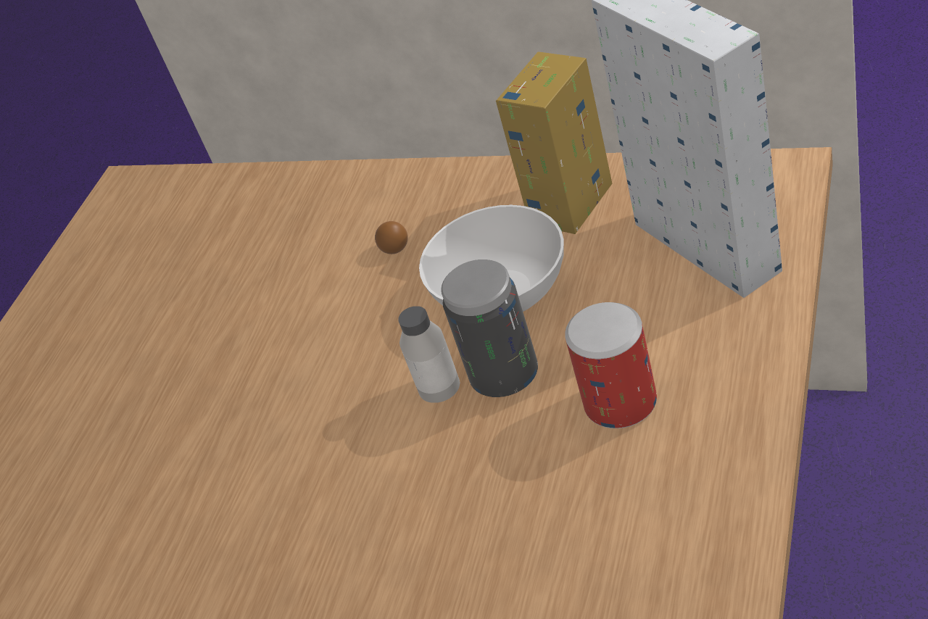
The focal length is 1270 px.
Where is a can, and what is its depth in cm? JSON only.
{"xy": [611, 364], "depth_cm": 118.6}
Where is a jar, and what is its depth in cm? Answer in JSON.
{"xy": [489, 327], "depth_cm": 124.5}
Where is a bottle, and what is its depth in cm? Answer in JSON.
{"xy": [427, 356], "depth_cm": 129.1}
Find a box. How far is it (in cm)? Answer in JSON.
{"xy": [694, 134], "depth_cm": 123.7}
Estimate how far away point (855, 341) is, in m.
2.020
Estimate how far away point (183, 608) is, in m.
1.224
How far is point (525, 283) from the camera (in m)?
1.432
